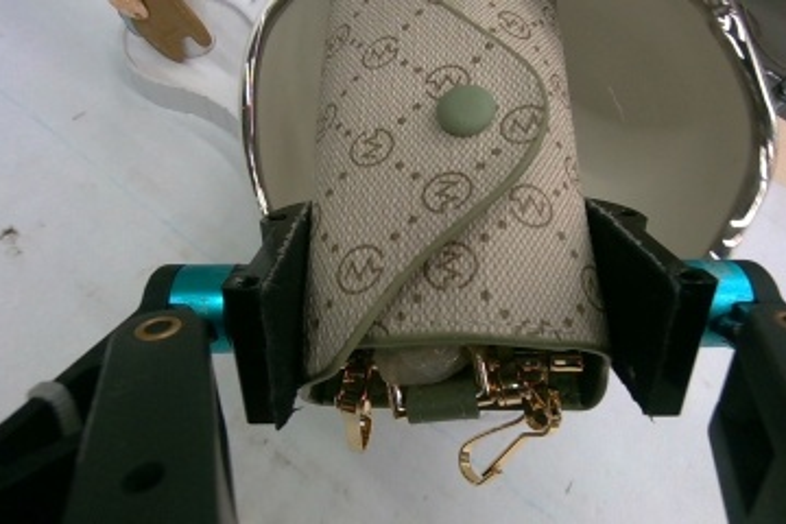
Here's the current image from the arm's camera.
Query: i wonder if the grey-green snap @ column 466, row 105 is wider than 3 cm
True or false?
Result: false
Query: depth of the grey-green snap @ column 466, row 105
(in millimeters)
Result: 93
